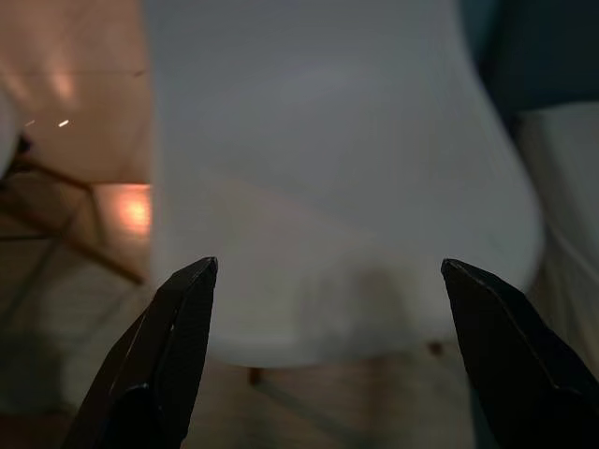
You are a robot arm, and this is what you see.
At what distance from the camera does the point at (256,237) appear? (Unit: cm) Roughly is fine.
Close to 44 centimeters.
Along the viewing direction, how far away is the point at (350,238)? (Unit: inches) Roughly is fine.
Roughly 17 inches from the viewpoint.
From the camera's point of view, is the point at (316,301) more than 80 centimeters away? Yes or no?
no
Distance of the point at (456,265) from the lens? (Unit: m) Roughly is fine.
Approximately 0.11 meters.
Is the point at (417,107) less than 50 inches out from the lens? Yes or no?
yes
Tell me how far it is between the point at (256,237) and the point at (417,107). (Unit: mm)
Straight line: 255 millimeters.
